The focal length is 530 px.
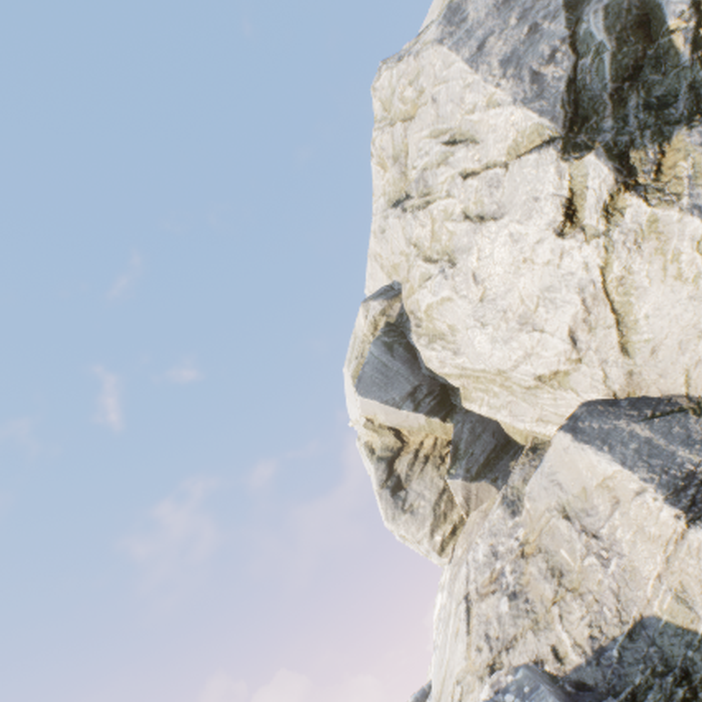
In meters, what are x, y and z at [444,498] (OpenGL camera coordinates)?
(3.20, -5.01, -17.38)

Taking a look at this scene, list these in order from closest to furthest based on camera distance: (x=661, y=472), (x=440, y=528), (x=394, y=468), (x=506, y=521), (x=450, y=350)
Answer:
(x=661, y=472)
(x=506, y=521)
(x=450, y=350)
(x=440, y=528)
(x=394, y=468)

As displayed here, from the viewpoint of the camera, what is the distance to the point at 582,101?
34.9 ft

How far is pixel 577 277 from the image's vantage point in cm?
1027

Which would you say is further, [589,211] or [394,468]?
[394,468]

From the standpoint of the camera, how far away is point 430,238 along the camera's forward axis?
49.1 feet

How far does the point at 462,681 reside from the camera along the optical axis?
417 inches

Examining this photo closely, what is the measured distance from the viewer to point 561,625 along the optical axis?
8894mm

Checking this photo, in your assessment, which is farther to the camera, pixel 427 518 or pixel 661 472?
pixel 427 518

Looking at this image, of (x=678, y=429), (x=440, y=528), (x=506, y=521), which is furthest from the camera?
(x=440, y=528)

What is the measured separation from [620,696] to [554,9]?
13.3 metres

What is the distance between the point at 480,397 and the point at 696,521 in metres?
8.14

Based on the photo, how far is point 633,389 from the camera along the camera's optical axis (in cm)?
1018

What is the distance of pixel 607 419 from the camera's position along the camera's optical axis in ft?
33.2

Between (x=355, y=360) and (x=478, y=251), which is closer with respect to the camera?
(x=478, y=251)

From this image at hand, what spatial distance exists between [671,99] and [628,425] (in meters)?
5.97

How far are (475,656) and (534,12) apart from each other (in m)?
14.2

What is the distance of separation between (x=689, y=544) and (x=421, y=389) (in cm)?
1027

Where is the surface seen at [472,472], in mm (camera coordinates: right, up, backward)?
(3582, -3569, -15069)

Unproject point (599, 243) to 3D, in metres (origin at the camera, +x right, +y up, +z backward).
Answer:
(4.55, 1.93, -9.69)

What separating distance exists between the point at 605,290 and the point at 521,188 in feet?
9.03

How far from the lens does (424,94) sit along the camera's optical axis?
15.0m

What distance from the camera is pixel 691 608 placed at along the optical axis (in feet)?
21.8
